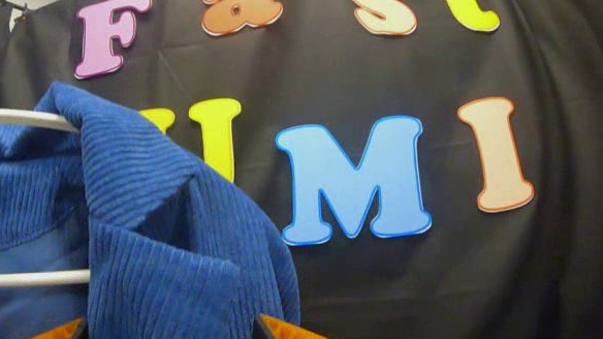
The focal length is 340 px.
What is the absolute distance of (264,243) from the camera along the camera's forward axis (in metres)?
0.144

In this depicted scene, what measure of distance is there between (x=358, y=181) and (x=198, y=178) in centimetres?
62.0

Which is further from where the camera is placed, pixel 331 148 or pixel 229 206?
pixel 331 148

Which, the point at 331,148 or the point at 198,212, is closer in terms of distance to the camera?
the point at 198,212

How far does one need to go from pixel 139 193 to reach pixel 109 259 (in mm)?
29

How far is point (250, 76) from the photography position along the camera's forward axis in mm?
769

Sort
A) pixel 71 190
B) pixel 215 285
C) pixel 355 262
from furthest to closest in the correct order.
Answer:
pixel 355 262 > pixel 71 190 > pixel 215 285

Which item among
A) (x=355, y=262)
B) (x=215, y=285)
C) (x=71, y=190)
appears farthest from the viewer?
(x=355, y=262)

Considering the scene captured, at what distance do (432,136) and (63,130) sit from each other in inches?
29.19

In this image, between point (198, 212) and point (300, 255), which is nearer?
point (198, 212)

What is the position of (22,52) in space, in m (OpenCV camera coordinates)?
(-0.946, -0.509, 0.796)

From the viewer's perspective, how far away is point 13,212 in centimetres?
11.1

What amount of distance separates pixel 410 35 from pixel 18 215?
89.5 cm

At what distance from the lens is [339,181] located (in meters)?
0.724

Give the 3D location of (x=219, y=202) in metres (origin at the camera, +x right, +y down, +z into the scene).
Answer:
(-0.033, 0.015, 0.131)

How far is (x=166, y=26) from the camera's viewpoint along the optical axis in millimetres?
799

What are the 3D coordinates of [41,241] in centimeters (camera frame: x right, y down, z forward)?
(-11.9, 4.1, 11.7)

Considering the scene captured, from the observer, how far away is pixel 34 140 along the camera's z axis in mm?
119

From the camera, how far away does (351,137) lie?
0.737 metres

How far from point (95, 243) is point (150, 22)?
945 millimetres

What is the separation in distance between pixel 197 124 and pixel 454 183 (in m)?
0.631

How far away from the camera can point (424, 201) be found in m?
0.708

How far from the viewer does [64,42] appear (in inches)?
31.31
